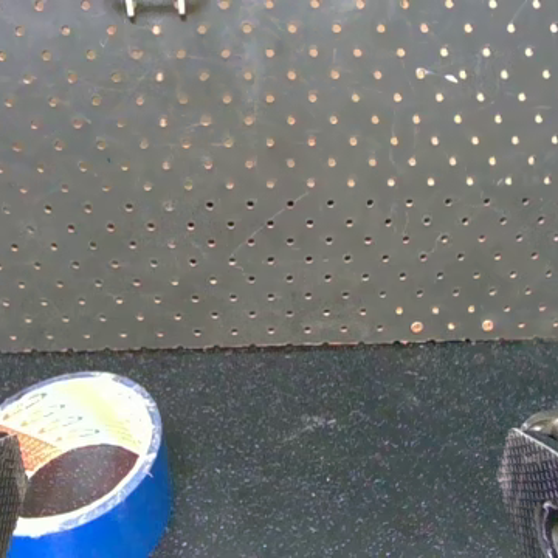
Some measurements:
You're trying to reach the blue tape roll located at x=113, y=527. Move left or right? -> left
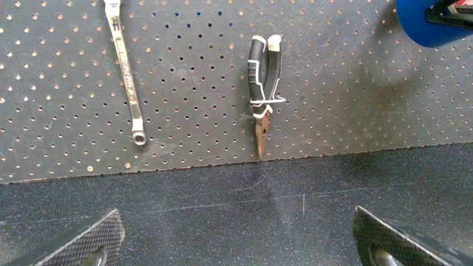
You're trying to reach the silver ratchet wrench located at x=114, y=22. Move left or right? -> left
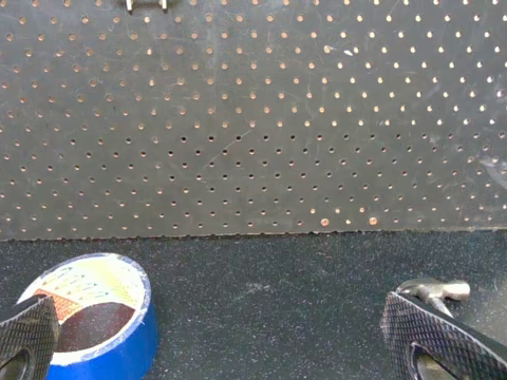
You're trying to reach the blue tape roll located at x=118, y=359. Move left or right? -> left
